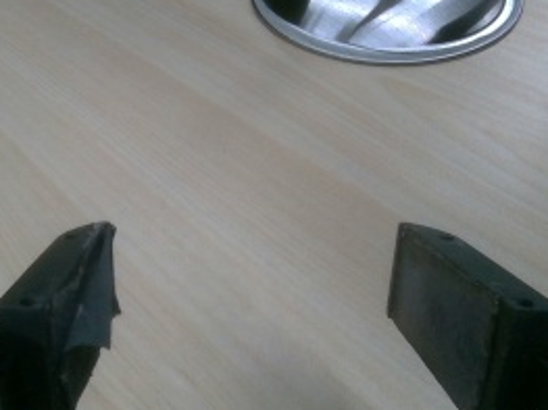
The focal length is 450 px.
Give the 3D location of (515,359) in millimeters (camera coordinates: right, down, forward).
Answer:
(36, 23, 72)

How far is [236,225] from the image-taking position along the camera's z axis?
17.1 cm

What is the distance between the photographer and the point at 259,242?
0.167 meters

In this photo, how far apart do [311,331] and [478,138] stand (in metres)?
0.114

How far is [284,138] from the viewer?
0.655 feet

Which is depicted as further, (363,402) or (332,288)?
(332,288)

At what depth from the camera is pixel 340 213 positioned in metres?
0.177

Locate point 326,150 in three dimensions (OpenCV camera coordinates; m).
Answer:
(0.021, -0.023, 0.196)

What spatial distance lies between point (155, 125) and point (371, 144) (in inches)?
3.75

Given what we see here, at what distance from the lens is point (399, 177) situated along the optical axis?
188 mm

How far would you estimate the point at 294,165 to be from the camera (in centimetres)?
19.0

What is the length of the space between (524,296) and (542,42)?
21.6 centimetres

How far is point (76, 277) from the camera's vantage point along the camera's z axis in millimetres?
72

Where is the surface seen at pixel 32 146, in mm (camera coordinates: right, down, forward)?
(-109, -27, 193)

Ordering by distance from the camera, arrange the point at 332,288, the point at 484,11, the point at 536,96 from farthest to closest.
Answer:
the point at 484,11
the point at 536,96
the point at 332,288

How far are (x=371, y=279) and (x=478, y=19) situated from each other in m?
0.164

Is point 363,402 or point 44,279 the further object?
point 363,402

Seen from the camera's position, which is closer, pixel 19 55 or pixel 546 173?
pixel 546 173

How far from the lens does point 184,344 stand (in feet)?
0.466

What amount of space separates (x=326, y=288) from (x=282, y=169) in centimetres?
5.5

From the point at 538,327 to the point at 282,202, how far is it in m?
0.114

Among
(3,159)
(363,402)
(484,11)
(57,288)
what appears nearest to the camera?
(57,288)

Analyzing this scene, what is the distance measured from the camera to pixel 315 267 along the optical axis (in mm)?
162
